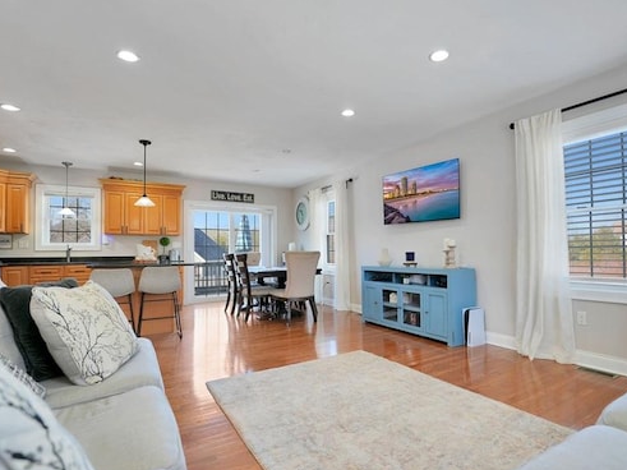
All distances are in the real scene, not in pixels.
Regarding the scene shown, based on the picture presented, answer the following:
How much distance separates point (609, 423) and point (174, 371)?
3021 millimetres

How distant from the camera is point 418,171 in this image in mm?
4586

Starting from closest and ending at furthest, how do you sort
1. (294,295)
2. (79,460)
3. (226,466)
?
(79,460)
(226,466)
(294,295)

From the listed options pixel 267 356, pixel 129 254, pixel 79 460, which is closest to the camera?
pixel 79 460

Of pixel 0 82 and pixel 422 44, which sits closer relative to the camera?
pixel 422 44

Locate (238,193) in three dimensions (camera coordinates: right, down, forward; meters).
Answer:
(-1.58, -0.86, 7.53)

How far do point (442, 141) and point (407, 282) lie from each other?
1.81 m

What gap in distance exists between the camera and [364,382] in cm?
267

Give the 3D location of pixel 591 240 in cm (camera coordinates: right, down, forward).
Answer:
(248, 5, 301)

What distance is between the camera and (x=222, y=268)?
758 cm

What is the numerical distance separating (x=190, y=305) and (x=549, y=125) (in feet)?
20.3

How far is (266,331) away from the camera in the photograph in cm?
450

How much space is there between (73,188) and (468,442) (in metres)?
6.82

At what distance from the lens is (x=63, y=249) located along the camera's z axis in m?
6.09

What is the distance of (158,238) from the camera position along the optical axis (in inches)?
264

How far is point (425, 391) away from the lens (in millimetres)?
2463

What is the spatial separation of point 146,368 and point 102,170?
5763mm

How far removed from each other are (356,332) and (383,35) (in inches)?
127

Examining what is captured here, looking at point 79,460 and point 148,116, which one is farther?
point 148,116

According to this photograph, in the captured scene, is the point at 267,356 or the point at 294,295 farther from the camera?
the point at 294,295

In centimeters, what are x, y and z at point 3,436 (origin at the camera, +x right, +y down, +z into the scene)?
(-36, 24, 42)

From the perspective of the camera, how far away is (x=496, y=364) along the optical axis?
3.03m

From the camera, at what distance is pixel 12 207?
5454 mm
